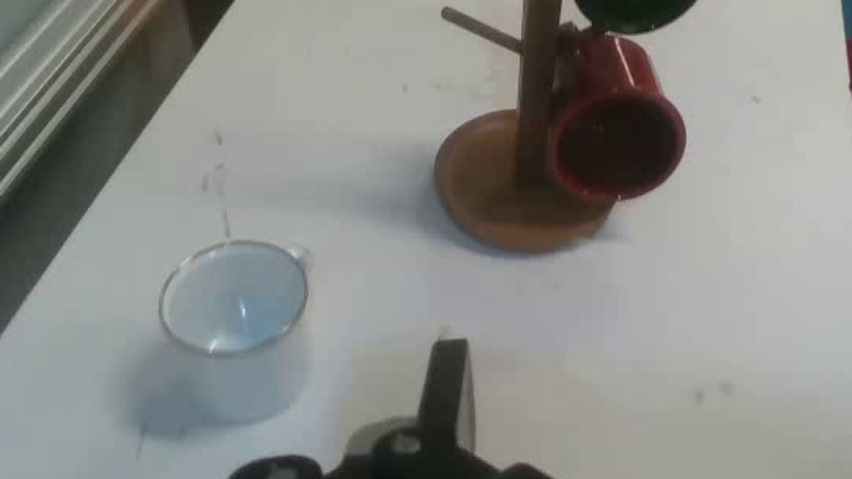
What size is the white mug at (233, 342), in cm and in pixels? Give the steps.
Real span ≈ 11.2 cm
Edges: (233, 241), (233, 421)
Apparent span = 421 - 241 = 180 px
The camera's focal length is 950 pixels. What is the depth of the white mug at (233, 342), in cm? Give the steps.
Distance = focal length × real span / apparent span = 950 × 11.2 / 180 = 59.1 cm
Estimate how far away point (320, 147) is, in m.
0.783
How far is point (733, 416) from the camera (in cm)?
61.8
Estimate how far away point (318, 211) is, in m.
0.730
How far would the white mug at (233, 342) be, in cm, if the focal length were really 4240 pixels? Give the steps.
Distance = focal length × real span / apparent span = 4240 × 11.2 / 180 = 263.8 cm
